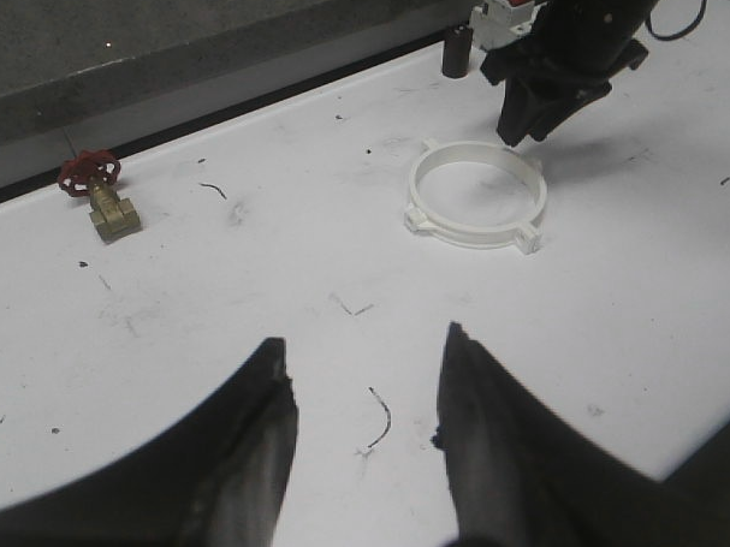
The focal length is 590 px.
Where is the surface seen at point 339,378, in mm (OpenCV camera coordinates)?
(-17, 72, 412)

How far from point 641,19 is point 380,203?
243 millimetres

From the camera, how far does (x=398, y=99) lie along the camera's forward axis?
626 mm

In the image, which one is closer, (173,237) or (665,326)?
(665,326)

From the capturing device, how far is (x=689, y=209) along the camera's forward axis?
51.4 centimetres

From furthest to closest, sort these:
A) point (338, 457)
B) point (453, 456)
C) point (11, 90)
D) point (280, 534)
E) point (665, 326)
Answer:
point (11, 90)
point (665, 326)
point (338, 457)
point (280, 534)
point (453, 456)

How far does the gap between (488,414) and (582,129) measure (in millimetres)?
562

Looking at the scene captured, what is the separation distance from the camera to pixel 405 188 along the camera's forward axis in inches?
21.10

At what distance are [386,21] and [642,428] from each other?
0.474 metres

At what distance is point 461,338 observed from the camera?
11.9 cm

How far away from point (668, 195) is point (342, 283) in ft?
1.006

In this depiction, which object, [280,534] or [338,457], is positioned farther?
[338,457]

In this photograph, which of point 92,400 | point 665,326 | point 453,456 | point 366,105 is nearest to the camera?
point 453,456

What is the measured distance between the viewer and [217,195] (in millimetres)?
530

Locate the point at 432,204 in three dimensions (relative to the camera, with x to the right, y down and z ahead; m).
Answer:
(0.060, -0.061, 0.522)

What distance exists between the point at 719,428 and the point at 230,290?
352mm

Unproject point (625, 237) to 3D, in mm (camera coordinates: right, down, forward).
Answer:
(219, -30, 494)

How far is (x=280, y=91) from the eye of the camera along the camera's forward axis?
63.9 centimetres

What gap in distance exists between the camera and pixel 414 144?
1.893 ft

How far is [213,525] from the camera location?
0.071m

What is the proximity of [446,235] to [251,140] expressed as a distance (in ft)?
0.738

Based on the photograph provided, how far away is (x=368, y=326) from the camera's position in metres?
0.439

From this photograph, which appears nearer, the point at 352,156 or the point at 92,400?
the point at 92,400
